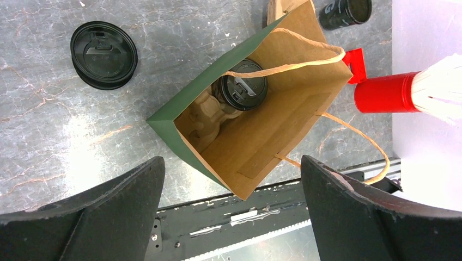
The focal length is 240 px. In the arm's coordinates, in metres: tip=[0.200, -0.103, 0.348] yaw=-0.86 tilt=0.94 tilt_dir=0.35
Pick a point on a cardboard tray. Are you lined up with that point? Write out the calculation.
Cardboard tray: pixel (208, 111)
Spot straight below the gripper: (191, 148)
Gap right in the image ≈ 0.093 m
Gap up in the image ≈ 0.049 m
Image right, in the arm's axes = (cos(yaw), sin(yaw)) = (cos(-0.86), sin(-0.86)) = (0.652, -0.758)
Image up, in the arm's axes = (-sin(yaw), cos(yaw)) = (0.758, 0.652)
Move = gap right · image right + gap up · image up = 0.093 · (0.652, -0.758) + 0.049 · (0.758, 0.652) = (0.098, -0.039) m
New position = tip + move = (0.200, -0.103) + (0.098, -0.039) = (0.298, -0.142) m
Length of the move = √(0.098² + (-0.039)²) = 0.105 m
Lined up (within 0.02 m)? 0.105 ≥ 0.02, so no
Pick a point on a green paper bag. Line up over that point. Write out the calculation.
Green paper bag: pixel (255, 125)
Spot straight below the gripper: (191, 148)
Gap right in the image ≈ 0.132 m
Gap up in the image ≈ 0.022 m
Image right, in the arm's axes = (cos(yaw), sin(yaw)) = (cos(-0.86), sin(-0.86)) = (0.652, -0.758)
Image up, in the arm's axes = (-sin(yaw), cos(yaw)) = (0.758, 0.652)
Move = gap right · image right + gap up · image up = 0.132 · (0.652, -0.758) + 0.022 · (0.758, 0.652) = (0.103, -0.086) m
New position = tip + move = (0.200, -0.103) + (0.103, -0.086) = (0.303, -0.189) m
Length of the move = √(0.103² + (-0.086)²) = 0.134 m
Lined up already (within 0.02 m)? 0.134 ≥ 0.02, so no
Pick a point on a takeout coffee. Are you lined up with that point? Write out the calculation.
Takeout coffee: pixel (243, 91)
Spot straight below the gripper: (191, 148)
Gap right in the image ≈ 0.128 m
Gap up in the image ≈ 0.080 m
Image right, in the arm's axes = (cos(yaw), sin(yaw)) = (cos(-0.86), sin(-0.86)) = (0.652, -0.758)
Image up, in the arm's axes = (-sin(yaw), cos(yaw)) = (0.758, 0.652)
Move = gap right · image right + gap up · image up = 0.128 · (0.652, -0.758) + 0.080 · (0.758, 0.652) = (0.144, -0.045) m
New position = tip + move = (0.200, -0.103) + (0.144, -0.045) = (0.344, -0.148) m
Length of the move = √(0.144² + (-0.045)²) = 0.151 m
Lined up (within 0.02 m)? 0.151 ≥ 0.02, so no
